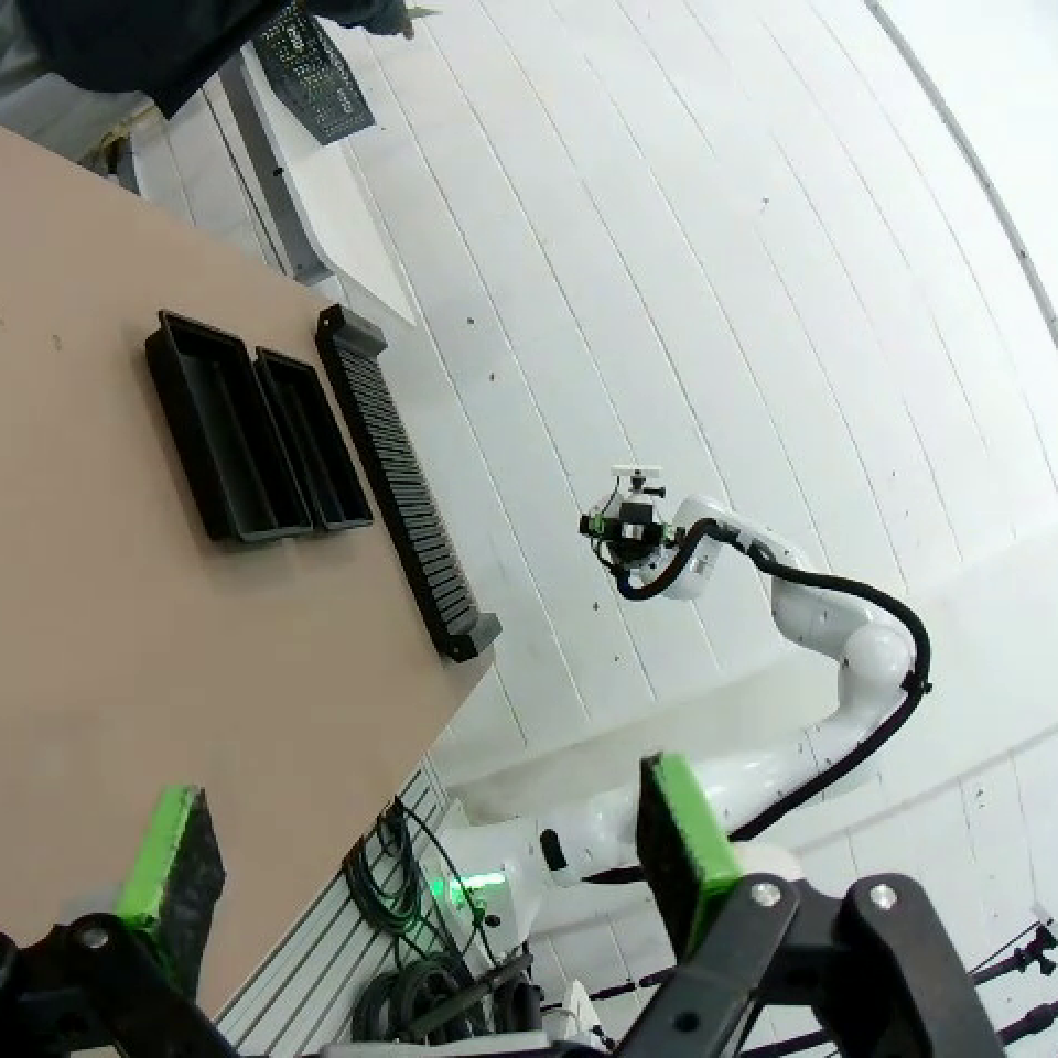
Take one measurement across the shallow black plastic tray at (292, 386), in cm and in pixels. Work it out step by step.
Physical span ≈ 18.9 cm
Edges: (279, 353), (348, 527)
Apparent span = √((348 − 279)² + (527 − 353)²) = 187 px
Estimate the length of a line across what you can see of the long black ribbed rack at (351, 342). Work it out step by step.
Physical span ≈ 47.7 cm
Edges: (333, 306), (475, 655)
Apparent span = √((475 − 333)² + (655 − 306)²) = 377 px
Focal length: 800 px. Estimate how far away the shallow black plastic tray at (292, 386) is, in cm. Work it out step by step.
Depth = focal length × physical span / apparent span = 800 × 18.9 / 187 = 80.9 cm
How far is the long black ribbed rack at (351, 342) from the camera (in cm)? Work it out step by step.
Depth = focal length × physical span / apparent span = 800 × 47.7 / 377 = 101.2 cm
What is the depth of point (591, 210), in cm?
208.5
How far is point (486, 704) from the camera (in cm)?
218.7
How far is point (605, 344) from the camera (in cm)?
210.1
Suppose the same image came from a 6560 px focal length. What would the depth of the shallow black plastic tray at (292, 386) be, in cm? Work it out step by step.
Depth = focal length × physical span / apparent span = 6560 × 18.9 / 187 = 663.0 cm
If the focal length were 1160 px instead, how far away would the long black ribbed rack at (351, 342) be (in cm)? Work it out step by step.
Depth = focal length × physical span / apparent span = 1160 × 47.7 / 377 = 146.8 cm
